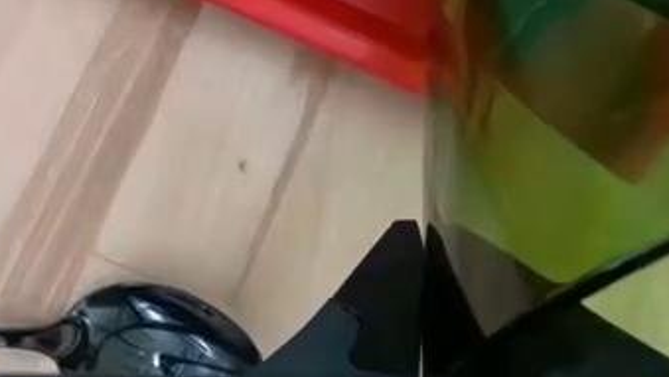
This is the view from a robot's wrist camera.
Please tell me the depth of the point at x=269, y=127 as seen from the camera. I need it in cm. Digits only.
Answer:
20.3
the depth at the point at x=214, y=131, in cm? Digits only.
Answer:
20.0
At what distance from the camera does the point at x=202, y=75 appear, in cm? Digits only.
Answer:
20.0
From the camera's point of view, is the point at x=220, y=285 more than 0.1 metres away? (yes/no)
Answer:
yes
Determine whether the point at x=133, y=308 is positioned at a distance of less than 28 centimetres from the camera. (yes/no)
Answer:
yes
